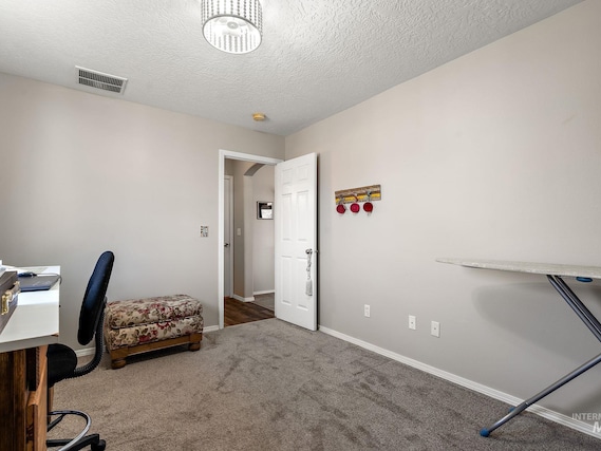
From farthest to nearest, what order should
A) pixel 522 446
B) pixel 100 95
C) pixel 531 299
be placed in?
pixel 100 95
pixel 531 299
pixel 522 446

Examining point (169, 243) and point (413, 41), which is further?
point (169, 243)

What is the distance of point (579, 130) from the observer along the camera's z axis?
5.75ft

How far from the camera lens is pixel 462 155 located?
90.6 inches

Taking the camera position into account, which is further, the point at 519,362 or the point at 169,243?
the point at 169,243

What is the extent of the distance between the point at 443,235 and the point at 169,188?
2774mm

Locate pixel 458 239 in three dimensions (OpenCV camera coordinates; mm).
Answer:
(1200, 103, 2313)

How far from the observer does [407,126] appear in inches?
106

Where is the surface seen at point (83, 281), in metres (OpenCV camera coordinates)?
(-2.00, 0.52, 2.96)

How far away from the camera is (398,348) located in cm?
274

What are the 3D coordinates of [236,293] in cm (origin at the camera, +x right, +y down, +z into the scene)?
(-111, 117, 543)

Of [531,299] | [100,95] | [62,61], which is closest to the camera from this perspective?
[531,299]

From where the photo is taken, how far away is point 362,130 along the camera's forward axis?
3.12 meters

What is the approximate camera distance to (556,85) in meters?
1.84

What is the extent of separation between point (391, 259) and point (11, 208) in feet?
10.7

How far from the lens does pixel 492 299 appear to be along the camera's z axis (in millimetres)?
2109

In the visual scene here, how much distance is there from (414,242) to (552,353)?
115 cm

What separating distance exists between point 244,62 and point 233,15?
2.85ft

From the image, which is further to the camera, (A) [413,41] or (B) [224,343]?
(B) [224,343]

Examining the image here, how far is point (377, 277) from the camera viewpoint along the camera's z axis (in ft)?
9.65

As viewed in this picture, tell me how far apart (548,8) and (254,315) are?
411cm

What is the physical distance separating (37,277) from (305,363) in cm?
198

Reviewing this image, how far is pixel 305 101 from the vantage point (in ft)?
10.3
